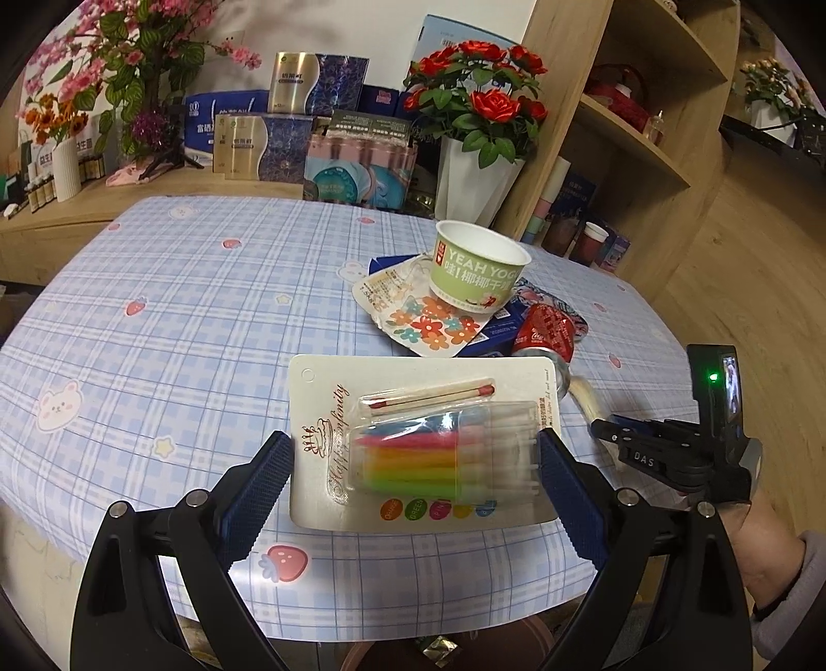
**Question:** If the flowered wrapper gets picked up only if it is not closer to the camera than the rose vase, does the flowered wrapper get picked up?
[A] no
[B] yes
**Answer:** [A]

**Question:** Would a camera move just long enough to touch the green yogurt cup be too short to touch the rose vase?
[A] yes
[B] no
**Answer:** [A]

